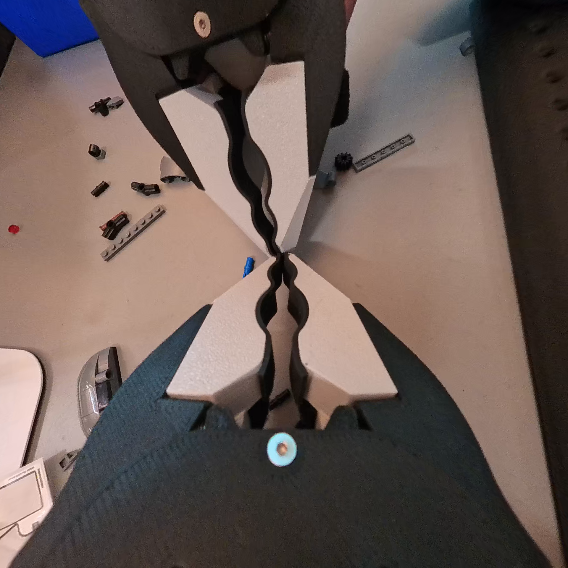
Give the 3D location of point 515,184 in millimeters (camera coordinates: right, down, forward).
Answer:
(146, -63, 150)

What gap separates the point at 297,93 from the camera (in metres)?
0.09

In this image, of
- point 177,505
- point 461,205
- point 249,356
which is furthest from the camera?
point 461,205

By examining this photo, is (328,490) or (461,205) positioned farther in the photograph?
(461,205)

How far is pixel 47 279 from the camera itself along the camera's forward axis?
206 mm

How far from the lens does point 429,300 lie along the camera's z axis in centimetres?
15.3

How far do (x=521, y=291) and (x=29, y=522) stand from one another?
1.119 feet

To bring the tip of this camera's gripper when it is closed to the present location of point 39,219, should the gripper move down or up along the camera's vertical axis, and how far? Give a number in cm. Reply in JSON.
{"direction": "up", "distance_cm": 4.5}

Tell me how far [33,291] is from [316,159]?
0.26 m

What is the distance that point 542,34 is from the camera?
6.28 inches

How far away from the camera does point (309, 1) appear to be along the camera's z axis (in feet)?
0.24

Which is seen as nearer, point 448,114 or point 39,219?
point 448,114

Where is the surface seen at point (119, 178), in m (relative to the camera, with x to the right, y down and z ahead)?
(-0.151, -0.097, 0.219)

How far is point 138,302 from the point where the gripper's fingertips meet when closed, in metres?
0.12

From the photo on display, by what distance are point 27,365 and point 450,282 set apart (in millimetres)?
315

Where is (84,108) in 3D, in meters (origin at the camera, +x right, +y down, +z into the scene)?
(-0.209, -0.184, 0.250)

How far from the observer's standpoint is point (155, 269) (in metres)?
0.19

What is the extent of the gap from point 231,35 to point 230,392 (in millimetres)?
115

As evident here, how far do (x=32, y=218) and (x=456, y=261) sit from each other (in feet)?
1.18

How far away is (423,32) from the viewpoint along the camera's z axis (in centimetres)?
20.1

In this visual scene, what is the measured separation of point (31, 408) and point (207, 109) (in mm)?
240

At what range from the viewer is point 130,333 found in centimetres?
18.2

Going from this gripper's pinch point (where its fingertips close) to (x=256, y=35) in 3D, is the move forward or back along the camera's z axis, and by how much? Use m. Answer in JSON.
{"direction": "back", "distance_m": 0.071}

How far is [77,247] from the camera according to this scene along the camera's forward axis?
0.686 ft

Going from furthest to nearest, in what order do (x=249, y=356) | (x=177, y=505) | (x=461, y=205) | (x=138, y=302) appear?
(x=138, y=302) → (x=461, y=205) → (x=249, y=356) → (x=177, y=505)

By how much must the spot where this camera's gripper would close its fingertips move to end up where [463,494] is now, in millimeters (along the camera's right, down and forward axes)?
(32, 54, -108)
